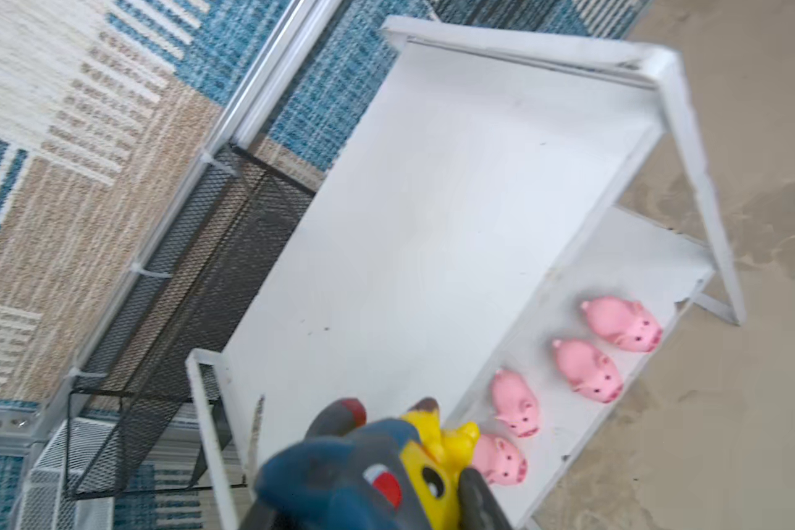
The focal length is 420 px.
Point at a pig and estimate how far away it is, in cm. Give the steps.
Location: (589, 370)
Opposite edges: (569, 381), (605, 355)
Size in the image = sqrt((605 - 569)**2 + (381 - 355)**2) = 44 px
True size ~ 3.0 cm
Depth = focal length * true size / size in the image = 420 * 3.0 / 44 = 28.6 cm
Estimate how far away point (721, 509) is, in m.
0.357
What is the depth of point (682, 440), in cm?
39.0
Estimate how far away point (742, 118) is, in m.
0.445
